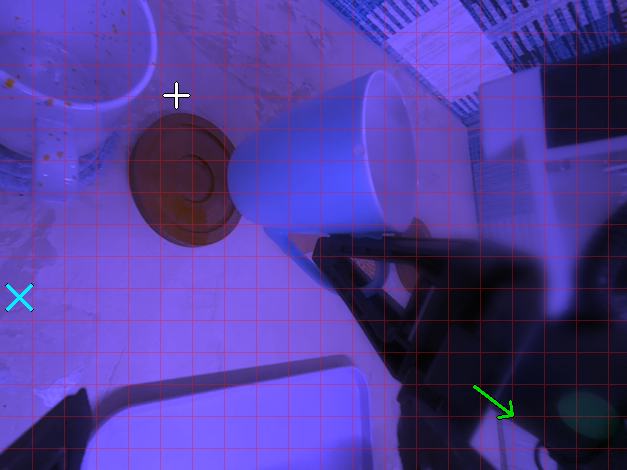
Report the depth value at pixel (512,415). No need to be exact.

about 16cm

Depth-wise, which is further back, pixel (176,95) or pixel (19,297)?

pixel (176,95)

